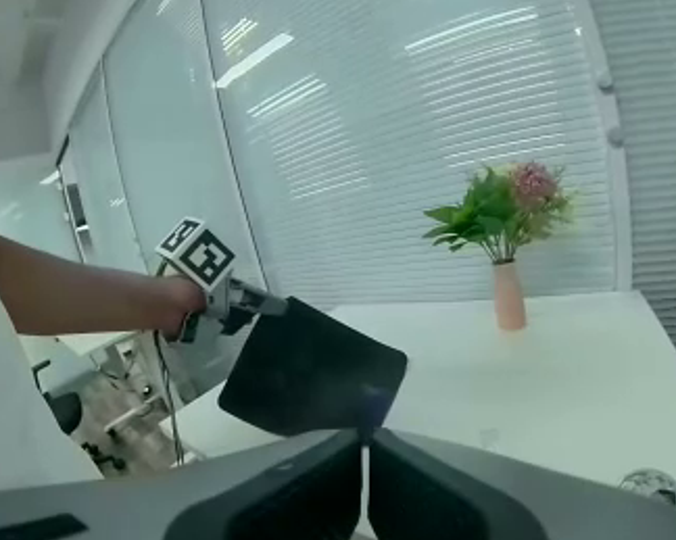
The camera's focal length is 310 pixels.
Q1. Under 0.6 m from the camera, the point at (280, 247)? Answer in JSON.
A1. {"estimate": false}

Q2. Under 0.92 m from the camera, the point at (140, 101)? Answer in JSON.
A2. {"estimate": false}

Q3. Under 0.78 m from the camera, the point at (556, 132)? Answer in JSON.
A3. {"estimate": true}

